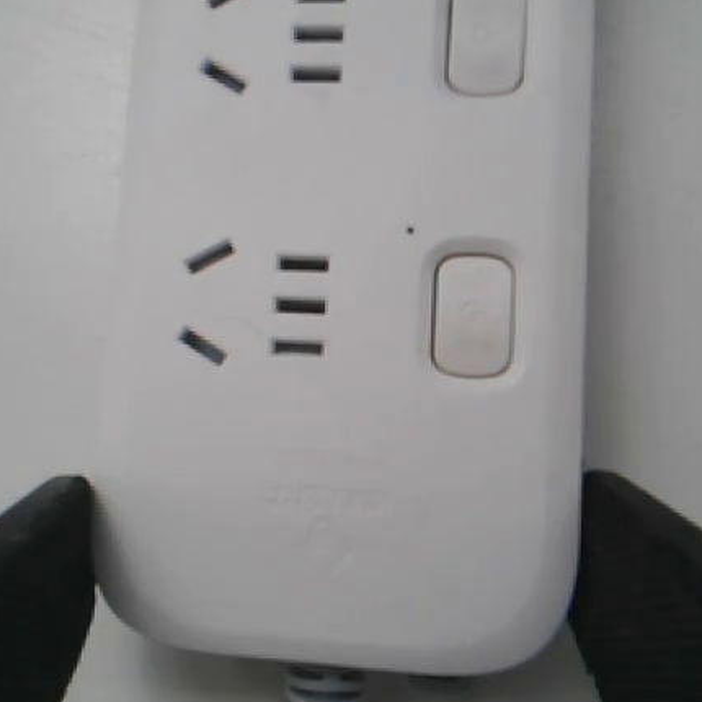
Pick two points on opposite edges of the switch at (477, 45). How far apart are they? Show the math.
Physical size ≈ 1.1 cm
Edges: (449, 45), (524, 45)
Size in the image = 524 - 449 = 75 px
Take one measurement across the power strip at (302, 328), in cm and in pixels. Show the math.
Physical size ≈ 6.8 cm
Edges: (116, 323), (582, 336)
Size in the image = √((582 - 116)² + (336 - 323)²) = 466 px
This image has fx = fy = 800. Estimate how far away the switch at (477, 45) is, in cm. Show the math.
Distance from the camera = focal length · physical size / size in the image = 800 · 1.1 / 75 = 11.7 cm
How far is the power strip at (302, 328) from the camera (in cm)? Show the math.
Distance from the camera = focal length · physical size / size in the image = 800 · 6.8 / 466 = 11.7 cm
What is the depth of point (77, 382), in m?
0.15
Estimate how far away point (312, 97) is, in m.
0.12
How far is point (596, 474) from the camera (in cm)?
11.5
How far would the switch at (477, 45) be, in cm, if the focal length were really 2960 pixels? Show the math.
Distance from the camera = focal length · physical size / size in the image = 2960 · 1.1 / 75 = 43.4 cm
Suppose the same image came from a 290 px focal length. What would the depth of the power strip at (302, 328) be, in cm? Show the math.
Distance from the camera = focal length · physical size / size in the image = 290 · 6.8 / 466 = 4.2 cm
